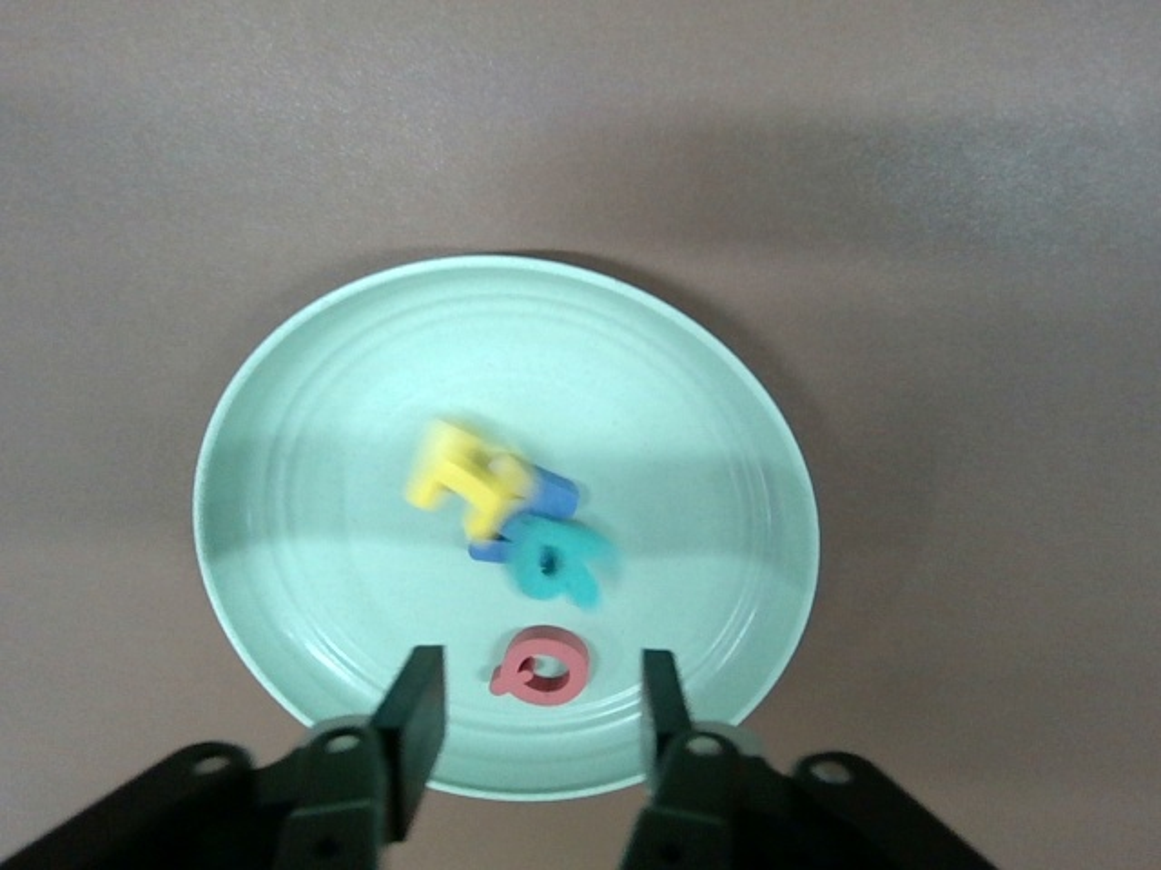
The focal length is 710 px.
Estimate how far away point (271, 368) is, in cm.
20.9
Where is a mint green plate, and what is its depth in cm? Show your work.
Position in the image: (577, 370)
Endpoints: (229, 386), (785, 661)
Size in the image = sqrt((785 - 229)^2 + (661 - 386)^2) = 620 px
Actual size ≈ 19.6 cm
Distance = focal length * actual size / size in the image = 710 * 19.6 / 620 = 22.4 cm
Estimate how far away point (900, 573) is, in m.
0.252
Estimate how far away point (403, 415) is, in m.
0.230
